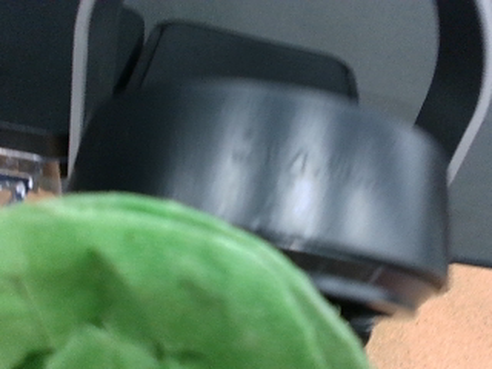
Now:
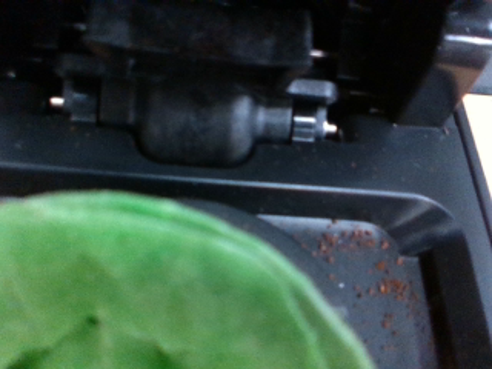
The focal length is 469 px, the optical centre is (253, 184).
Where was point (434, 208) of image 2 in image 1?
out of view
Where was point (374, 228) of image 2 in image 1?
out of view
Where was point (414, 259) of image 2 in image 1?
out of view
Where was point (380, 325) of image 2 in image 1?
out of view
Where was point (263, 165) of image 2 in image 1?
out of view
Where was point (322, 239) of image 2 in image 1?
out of view
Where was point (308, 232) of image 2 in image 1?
out of view
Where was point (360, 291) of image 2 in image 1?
out of view
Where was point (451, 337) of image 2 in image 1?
out of view
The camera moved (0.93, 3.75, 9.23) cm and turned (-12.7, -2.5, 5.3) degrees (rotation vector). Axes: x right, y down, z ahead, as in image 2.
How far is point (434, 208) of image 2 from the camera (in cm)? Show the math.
Match in image 1: out of view, so can't triangulate
Estimated depth ≈ 9.3 cm
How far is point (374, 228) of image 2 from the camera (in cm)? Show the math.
Match in image 1: out of view, so can't triangulate
Estimated depth ≈ 9.9 cm
